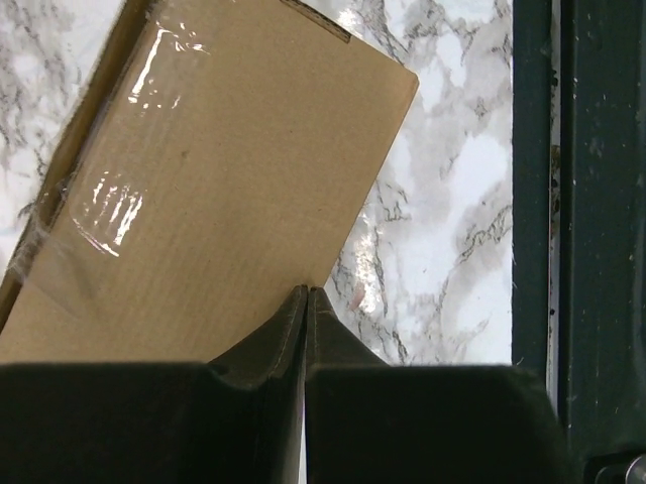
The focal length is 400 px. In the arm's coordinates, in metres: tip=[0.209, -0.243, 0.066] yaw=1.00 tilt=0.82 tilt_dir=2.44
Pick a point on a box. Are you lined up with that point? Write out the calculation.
Box: pixel (227, 163)
Where the gripper would land if it went straight down: (298, 276)
Offset right in the image ≈ -0.029 m
Offset up in the image ≈ 0.049 m
Image right, in the arm's axes = (cos(yaw), sin(yaw)) = (cos(1.00), sin(1.00)) = (0.540, 0.841)
Image up, in the arm's axes = (-sin(yaw), cos(yaw)) = (-0.841, 0.540)
Move = offset right * image right + offset up * image up = -0.029 * (0.540, 0.841) + 0.049 * (-0.841, 0.540) = (-0.057, 0.002) m
Goal = tip + move = (0.209, -0.243) + (-0.057, 0.002) = (0.152, -0.241) m
Length of the move = sqrt((-0.057)^2 + 0.002^2) = 0.057 m
Lined up (within 0.02 m)? 0.057 >= 0.02, so no
